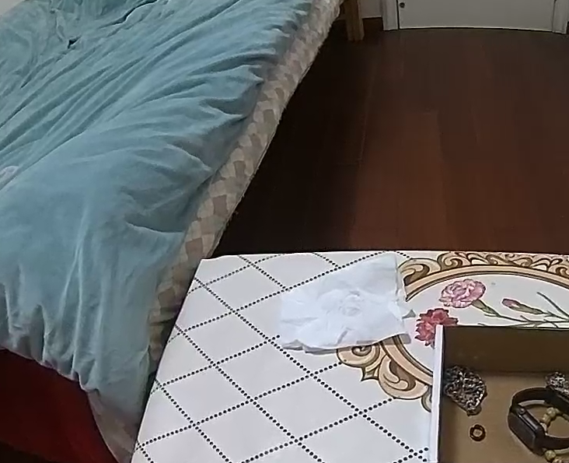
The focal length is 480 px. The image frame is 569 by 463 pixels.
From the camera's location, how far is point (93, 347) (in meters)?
0.447

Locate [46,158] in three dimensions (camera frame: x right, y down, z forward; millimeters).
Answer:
(-309, -105, 556)

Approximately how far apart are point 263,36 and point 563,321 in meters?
0.761

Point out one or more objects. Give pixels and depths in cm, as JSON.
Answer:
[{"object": "jewelry", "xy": [535, 418], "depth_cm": 34.6}]

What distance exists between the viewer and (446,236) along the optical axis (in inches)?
44.58

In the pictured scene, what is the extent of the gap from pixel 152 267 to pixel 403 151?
1082mm

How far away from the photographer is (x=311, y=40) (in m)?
1.205

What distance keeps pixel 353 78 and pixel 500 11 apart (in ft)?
3.025

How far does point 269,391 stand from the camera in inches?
17.35

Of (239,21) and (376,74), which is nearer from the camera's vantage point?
(239,21)

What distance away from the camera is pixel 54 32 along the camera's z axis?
164.0 cm

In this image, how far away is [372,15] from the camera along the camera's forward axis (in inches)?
89.25

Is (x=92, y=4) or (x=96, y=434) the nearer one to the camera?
(x=96, y=434)

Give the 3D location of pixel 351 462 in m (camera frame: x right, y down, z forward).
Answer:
(0.051, 0.194, 0.368)

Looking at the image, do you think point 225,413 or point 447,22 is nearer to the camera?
point 225,413

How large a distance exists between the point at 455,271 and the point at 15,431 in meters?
0.726

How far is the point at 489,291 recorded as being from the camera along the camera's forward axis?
0.460 meters

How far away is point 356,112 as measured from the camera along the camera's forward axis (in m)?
1.675
